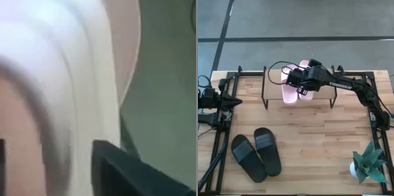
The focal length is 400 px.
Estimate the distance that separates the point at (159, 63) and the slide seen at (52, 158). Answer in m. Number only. 2.50
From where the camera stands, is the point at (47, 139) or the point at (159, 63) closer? point at (47, 139)
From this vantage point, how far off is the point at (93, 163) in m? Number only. 0.11
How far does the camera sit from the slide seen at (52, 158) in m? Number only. 0.11
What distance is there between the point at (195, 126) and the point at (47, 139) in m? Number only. 2.83
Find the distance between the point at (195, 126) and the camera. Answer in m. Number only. 2.85
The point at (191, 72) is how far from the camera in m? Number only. 2.87
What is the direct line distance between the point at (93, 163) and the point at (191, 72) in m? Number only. 2.84
